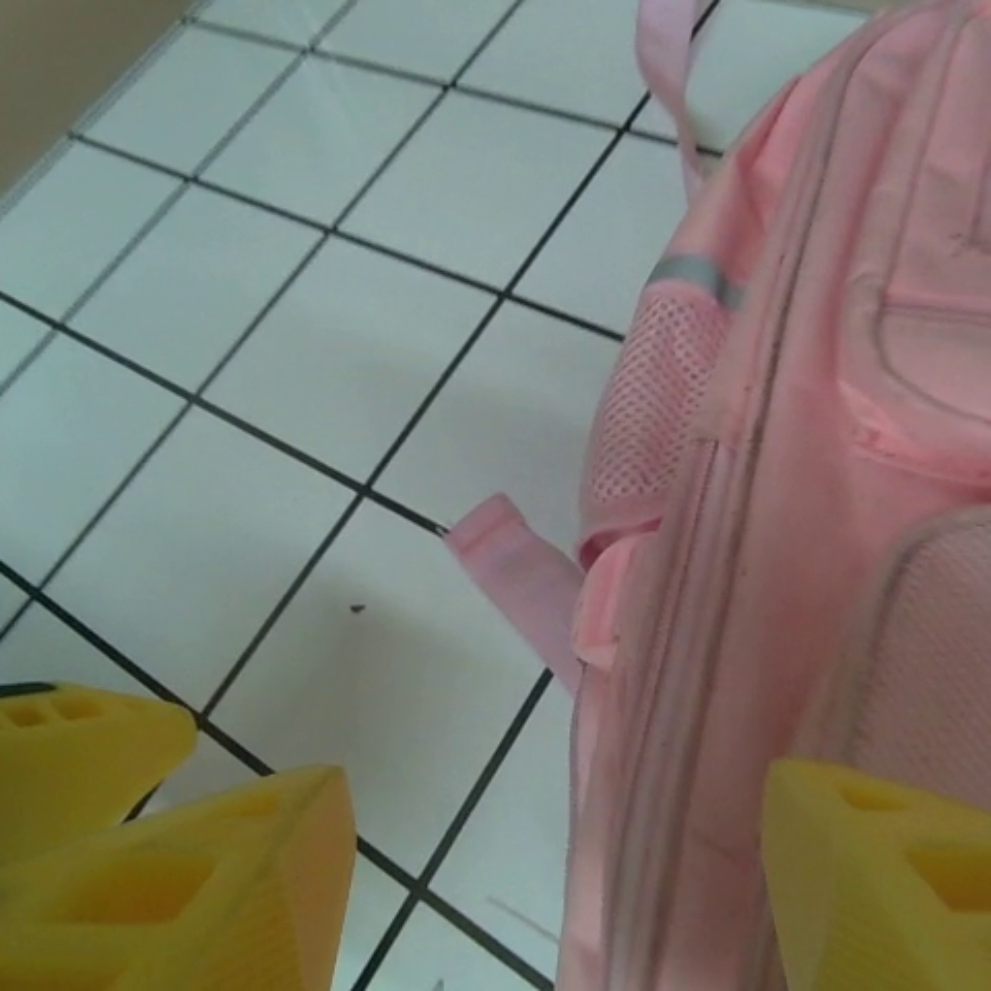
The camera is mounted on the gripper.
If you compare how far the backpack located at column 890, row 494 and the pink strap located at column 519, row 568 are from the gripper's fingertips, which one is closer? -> the backpack
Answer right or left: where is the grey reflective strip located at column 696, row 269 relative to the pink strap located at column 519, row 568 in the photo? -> right
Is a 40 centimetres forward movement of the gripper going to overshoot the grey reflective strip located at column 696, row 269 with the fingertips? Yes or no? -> yes
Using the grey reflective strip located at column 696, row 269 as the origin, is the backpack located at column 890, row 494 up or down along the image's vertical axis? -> down
